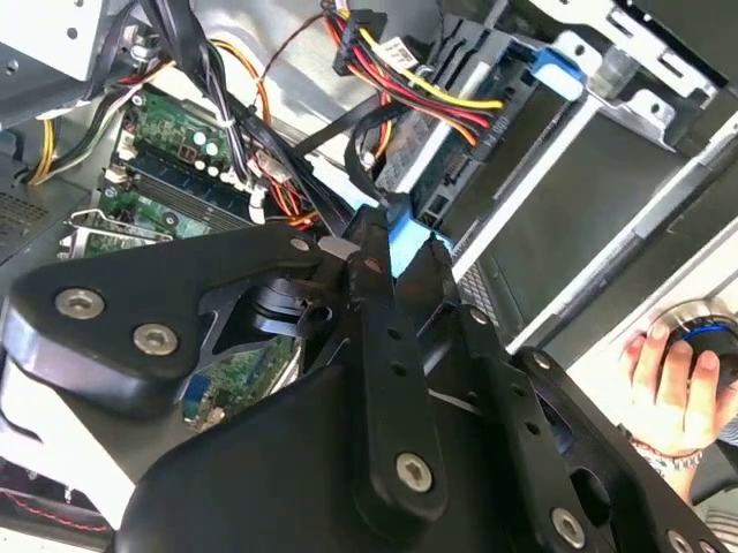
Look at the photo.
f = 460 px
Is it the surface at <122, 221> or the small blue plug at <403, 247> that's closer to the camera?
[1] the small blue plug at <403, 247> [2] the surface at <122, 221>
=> 1
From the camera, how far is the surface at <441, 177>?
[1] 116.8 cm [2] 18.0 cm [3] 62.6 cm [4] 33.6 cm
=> 2
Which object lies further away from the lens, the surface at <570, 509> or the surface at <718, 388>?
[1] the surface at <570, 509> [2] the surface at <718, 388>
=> 2
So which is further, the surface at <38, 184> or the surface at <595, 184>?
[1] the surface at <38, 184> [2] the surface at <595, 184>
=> 1
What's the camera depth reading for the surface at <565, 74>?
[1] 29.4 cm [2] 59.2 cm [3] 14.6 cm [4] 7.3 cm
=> 3
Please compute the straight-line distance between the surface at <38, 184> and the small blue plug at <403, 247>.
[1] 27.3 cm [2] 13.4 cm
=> 1
